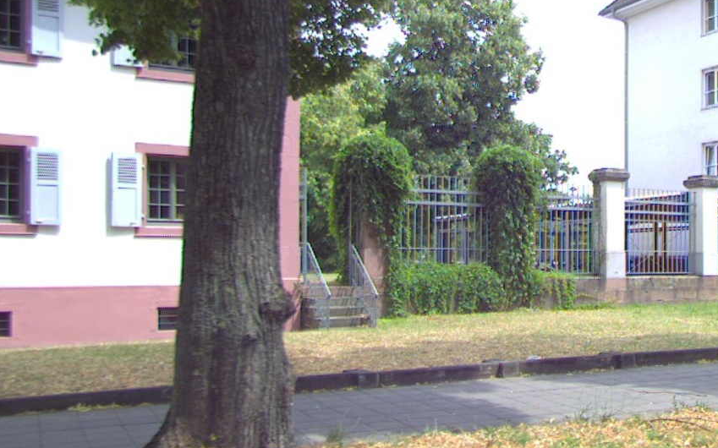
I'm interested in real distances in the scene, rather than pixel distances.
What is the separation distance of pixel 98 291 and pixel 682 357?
11.2m

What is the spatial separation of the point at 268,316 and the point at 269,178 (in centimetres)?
82

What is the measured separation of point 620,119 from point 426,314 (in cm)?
2055

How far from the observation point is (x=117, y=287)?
1706 cm

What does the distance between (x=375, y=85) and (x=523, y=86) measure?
787cm

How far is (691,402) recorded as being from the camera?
23.5 feet

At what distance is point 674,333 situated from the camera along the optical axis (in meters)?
13.1

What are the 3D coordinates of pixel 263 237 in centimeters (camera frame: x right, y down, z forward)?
(-53, 8, 508)

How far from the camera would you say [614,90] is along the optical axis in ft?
113

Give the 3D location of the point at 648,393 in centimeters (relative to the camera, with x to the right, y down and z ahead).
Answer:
(285, 162, 785)

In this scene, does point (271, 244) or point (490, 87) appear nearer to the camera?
point (271, 244)

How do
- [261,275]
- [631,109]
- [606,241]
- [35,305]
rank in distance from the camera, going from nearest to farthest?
[261,275] < [35,305] < [606,241] < [631,109]

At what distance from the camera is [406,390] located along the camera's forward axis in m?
8.23

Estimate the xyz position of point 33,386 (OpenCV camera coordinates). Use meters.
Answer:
(-2.83, 1.41, 8.09)

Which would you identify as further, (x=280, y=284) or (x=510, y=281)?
(x=510, y=281)

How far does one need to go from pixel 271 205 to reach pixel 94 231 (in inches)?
500

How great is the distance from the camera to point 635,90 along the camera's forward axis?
33624mm

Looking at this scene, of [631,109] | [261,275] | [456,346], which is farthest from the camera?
[631,109]

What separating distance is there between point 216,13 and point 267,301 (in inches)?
64.5

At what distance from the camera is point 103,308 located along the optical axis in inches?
667

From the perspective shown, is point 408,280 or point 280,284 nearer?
point 280,284

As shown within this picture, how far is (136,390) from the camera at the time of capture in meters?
8.38

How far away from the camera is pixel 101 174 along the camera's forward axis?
17.1 metres
